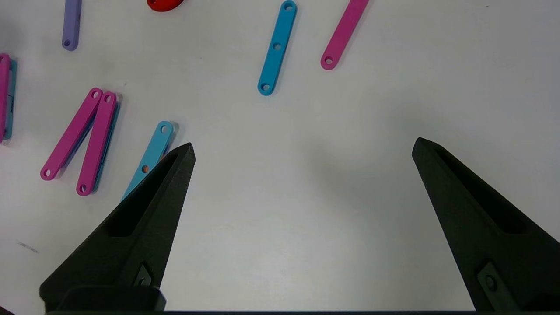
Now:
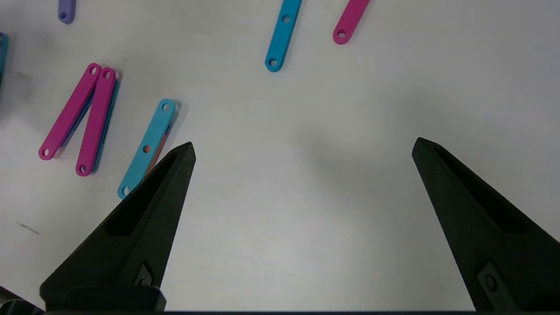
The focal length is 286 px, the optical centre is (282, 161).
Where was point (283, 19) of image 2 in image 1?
[274, 46]
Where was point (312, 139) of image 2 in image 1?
[302, 158]
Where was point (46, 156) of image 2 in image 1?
[48, 177]
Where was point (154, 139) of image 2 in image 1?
[152, 159]
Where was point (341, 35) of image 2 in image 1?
[328, 61]
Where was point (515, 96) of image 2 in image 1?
[489, 117]
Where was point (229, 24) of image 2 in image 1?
[224, 51]
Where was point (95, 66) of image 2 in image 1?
[97, 91]
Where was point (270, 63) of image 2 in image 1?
[262, 87]
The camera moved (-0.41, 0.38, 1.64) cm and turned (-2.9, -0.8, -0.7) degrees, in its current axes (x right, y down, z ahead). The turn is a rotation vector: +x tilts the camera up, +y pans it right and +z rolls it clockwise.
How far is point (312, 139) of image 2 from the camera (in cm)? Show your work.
In image 1: (302, 158)
Lens distortion: small
With the camera's turn undone = (302, 158) rotated by (2.9, 0.8, 0.7) degrees = (306, 144)
Disparity in x = 306 - 312 = -6 px, too small to triangulate
Estimated depth: about 28.7 cm
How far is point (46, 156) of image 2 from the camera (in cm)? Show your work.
In image 1: (48, 177)
Lens distortion: small
With the camera's turn undone = (48, 177) rotated by (2.9, 0.8, 0.7) degrees = (55, 160)
Disparity in x = 55 - 46 = 9 px, too small to triangulate
Estimated depth: about 33.0 cm
